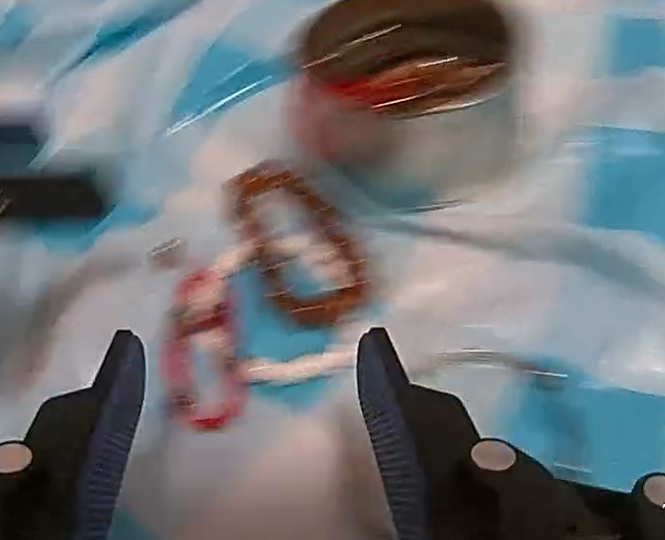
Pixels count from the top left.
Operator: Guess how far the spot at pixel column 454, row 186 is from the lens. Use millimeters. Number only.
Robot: 224
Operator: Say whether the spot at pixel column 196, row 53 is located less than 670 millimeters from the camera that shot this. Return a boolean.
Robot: True
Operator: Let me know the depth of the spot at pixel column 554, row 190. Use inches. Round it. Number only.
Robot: 9
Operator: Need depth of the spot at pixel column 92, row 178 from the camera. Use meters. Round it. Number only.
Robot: 0.16
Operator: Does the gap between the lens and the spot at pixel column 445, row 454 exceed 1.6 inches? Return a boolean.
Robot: True
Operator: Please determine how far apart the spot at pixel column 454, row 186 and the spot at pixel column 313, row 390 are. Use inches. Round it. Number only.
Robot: 4
